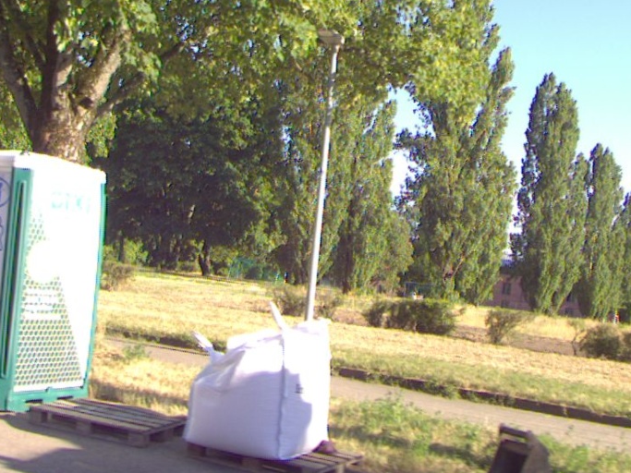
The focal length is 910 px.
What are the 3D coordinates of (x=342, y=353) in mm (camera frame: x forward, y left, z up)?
(13821, -391, -1708)

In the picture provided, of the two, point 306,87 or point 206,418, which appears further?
point 306,87

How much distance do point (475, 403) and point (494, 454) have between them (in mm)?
3910

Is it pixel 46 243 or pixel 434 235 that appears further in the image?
pixel 434 235

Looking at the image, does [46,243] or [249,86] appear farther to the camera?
[249,86]

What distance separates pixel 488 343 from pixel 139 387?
1088 centimetres

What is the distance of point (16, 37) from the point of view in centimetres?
1213

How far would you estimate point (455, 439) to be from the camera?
8436 mm

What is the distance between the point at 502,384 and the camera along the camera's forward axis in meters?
12.2

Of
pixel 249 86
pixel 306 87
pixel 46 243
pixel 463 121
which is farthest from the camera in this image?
pixel 249 86

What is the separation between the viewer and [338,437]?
321 inches

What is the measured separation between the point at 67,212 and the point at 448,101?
6.65 meters

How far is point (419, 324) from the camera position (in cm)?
1973

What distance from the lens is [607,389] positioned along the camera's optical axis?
41.5 ft

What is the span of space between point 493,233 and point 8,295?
2928 inches

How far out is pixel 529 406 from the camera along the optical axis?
38.0 ft

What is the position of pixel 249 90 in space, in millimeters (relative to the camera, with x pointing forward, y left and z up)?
(16931, 1227, 2597)

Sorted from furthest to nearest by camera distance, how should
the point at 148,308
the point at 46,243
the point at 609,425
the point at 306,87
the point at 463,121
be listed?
the point at 148,308 → the point at 306,87 → the point at 463,121 → the point at 609,425 → the point at 46,243

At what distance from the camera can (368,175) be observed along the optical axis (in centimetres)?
6055

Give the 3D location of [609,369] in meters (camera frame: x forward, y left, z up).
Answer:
(16.21, -5.13, -2.24)

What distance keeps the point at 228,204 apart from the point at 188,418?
53518mm

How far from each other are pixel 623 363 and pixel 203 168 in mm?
45232

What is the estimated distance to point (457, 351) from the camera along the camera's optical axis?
1631 centimetres
